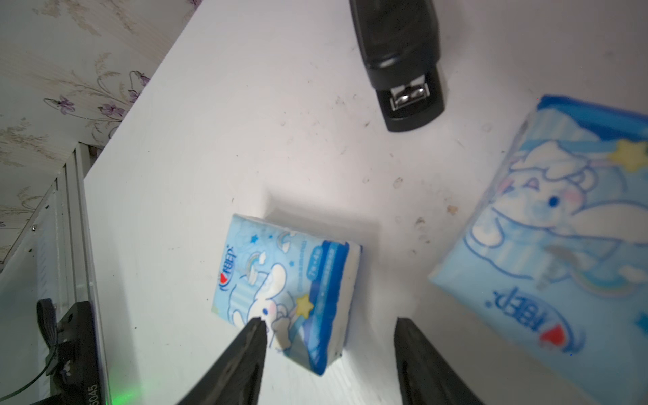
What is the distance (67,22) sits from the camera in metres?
0.238

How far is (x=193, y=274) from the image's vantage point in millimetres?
171

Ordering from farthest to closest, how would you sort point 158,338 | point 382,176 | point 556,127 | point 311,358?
1. point 158,338
2. point 382,176
3. point 311,358
4. point 556,127

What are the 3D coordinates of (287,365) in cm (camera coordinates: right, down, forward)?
(-2.1, 8.5, 12.7)

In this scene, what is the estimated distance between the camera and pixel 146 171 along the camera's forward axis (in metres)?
0.226

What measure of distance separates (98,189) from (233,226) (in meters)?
0.266

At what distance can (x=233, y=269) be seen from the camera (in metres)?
0.118

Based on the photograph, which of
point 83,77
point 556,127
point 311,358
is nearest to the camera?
point 556,127

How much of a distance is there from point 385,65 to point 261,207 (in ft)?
0.345

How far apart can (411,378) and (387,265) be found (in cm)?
4.4

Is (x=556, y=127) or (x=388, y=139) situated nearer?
(x=556, y=127)

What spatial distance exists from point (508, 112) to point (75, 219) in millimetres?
433

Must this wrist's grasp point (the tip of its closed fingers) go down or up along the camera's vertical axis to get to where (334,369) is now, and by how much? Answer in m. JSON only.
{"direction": "down", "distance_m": 0.029}

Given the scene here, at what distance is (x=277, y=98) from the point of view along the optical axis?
159mm

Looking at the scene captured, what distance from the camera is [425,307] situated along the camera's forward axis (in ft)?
0.332

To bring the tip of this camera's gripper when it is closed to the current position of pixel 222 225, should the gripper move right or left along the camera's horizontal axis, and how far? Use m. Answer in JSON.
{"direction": "left", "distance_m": 0.075}

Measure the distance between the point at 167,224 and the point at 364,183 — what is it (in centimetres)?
17.6

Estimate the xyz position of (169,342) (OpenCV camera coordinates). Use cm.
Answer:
(-11.8, 10.0, 17.2)

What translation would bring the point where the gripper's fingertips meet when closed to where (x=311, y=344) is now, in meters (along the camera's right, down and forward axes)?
(-0.006, 0.004, -0.002)

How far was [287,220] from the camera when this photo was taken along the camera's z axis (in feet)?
0.458

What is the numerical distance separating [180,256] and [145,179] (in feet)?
0.319

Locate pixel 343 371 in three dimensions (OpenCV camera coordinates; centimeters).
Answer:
(0.9, 7.9, 11.3)

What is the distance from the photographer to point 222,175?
17.3 centimetres

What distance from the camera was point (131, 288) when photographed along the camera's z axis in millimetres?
207

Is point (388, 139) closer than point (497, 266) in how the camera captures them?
No

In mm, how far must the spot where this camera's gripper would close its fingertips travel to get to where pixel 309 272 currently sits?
23

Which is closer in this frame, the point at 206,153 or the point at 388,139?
the point at 388,139
